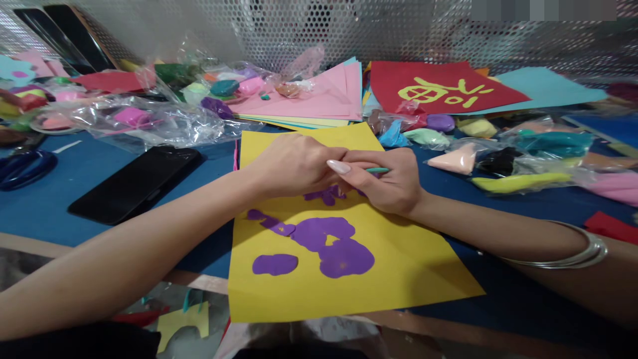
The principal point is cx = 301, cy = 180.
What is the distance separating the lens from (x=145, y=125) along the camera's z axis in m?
0.25

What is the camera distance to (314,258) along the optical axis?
0.15 m

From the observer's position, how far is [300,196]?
196 mm

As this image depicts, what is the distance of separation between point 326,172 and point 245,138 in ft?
0.59

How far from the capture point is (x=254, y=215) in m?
0.18

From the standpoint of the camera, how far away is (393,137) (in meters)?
0.24

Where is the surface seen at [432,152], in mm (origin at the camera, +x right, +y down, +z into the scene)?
(205, -59, 247)

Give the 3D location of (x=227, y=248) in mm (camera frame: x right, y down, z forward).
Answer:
(-73, 88, 157)

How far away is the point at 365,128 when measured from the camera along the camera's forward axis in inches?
10.36

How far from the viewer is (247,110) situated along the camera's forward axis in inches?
12.68

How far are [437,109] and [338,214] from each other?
31.7cm

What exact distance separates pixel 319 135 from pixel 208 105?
7.66 inches

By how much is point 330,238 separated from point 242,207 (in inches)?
3.76

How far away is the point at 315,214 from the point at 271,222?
0.165 feet

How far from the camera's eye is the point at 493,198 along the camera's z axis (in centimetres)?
19.3

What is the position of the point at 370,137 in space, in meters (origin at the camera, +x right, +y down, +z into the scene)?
(0.109, -0.092, 0.248)

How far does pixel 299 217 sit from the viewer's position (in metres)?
0.18

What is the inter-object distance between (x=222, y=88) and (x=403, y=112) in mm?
359
